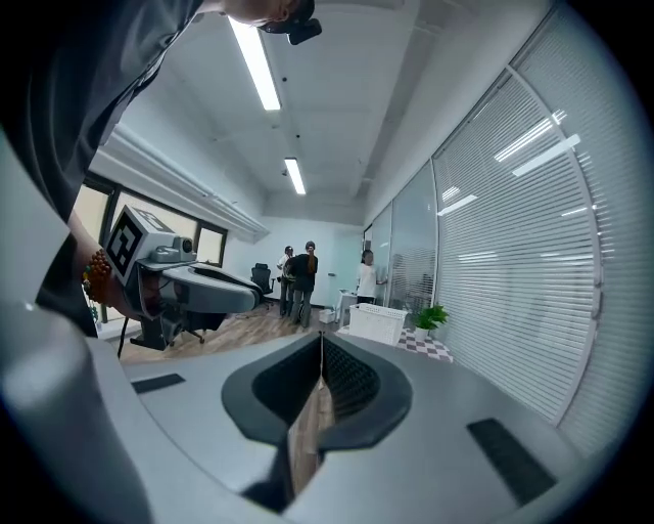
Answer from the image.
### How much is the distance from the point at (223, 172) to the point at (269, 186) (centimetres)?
183.0 centimetres

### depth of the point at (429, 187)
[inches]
53.4 inches

